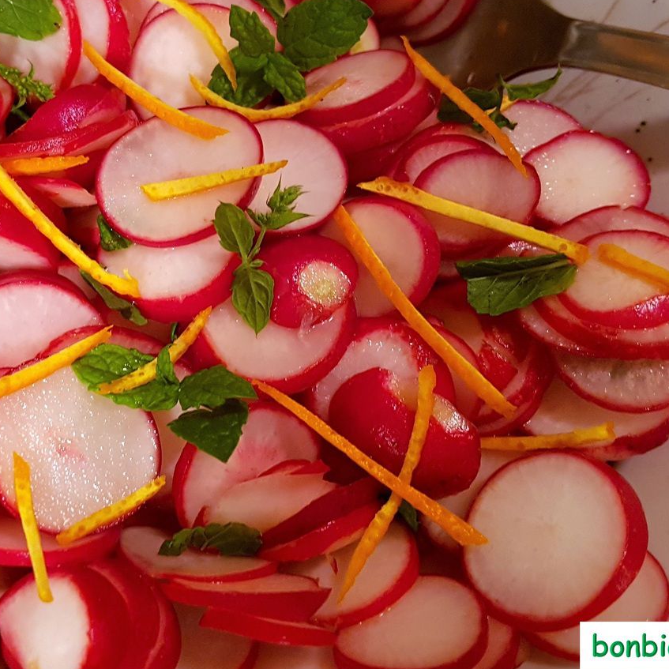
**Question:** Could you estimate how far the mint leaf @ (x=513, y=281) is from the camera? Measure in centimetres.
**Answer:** The mint leaf @ (x=513, y=281) sits about 17.7 centimetres away.

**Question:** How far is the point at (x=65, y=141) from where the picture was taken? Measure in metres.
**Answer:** Roughly 0.178 metres.

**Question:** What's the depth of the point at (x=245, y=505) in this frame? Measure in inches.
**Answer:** Its depth is about 6.6 inches.

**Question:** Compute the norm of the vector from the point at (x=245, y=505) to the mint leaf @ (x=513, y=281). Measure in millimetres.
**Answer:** Approximately 61 millimetres.

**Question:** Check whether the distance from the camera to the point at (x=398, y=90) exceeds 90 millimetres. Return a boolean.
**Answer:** true

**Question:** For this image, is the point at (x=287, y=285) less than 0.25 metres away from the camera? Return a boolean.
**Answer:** true

